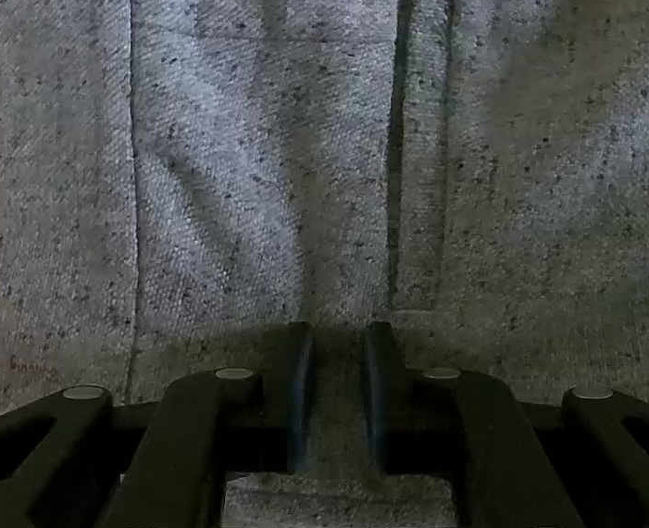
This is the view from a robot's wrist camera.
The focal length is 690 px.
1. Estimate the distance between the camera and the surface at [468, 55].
Approximately 142 mm.
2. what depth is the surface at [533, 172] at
Approximately 138 mm.
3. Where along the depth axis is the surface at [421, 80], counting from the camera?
Approximately 141 mm.
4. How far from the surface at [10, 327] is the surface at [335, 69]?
Approximately 94 mm.
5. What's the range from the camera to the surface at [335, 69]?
Approximately 141 mm.
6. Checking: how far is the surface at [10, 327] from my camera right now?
Approximately 145 mm.
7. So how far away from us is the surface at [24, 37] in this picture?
Approximately 146 mm.
